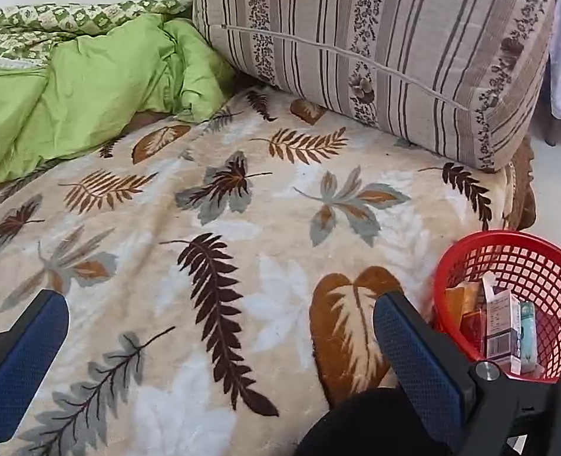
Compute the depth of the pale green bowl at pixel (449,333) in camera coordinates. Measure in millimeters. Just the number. no pale green bowl in this image
Tell me the distance from the camera to pixel (499,276). Measure in millimeters. Just the number. 393
For this image, determine the depth of the leaf-print blanket at pixel (165,244). Measure in millimeters. Just the number. 409
How far away from the viewer does pixel (421,146) sit in millimeters? Just the number. 561
